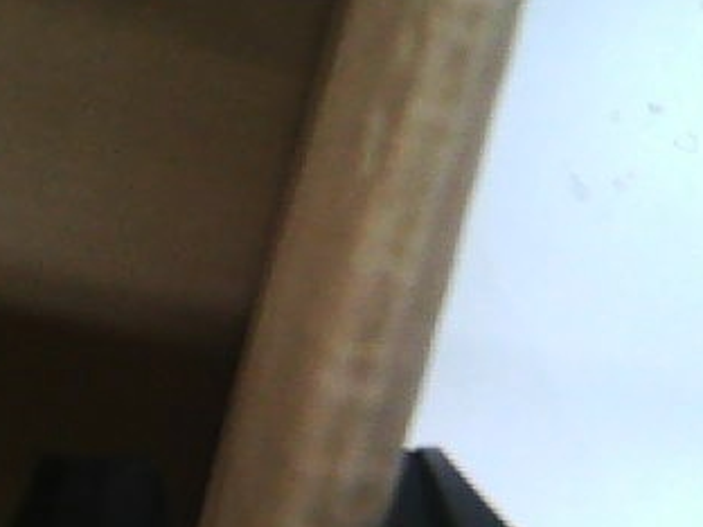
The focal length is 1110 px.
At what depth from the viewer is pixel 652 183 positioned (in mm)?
353

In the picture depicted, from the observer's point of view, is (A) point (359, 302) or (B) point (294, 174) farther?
(B) point (294, 174)

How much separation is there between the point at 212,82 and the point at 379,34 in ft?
0.823

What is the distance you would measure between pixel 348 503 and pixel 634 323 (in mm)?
294

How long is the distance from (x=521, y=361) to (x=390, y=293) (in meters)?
0.287

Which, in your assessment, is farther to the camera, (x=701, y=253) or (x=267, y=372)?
(x=701, y=253)

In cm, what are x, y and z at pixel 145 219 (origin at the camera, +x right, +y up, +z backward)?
(-5.7, 1.2, -31.1)

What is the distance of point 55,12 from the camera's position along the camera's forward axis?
31.2 cm

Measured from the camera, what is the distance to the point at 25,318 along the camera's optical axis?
307 mm

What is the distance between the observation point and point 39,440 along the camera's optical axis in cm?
30.6

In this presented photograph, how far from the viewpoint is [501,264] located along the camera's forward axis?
0.349 m

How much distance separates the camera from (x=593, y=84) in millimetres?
353

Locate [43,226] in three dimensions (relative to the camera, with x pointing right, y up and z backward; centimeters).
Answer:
(-8.6, 1.0, -30.8)

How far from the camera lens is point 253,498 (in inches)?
3.05

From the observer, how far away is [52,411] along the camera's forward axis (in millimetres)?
307

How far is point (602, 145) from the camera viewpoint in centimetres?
35.2

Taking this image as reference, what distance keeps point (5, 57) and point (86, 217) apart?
0.052m

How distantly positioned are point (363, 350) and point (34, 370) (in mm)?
258

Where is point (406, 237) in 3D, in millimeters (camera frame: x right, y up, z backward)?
(3, 2, -65)

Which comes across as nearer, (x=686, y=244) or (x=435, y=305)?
(x=435, y=305)

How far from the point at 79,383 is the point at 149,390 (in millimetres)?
20
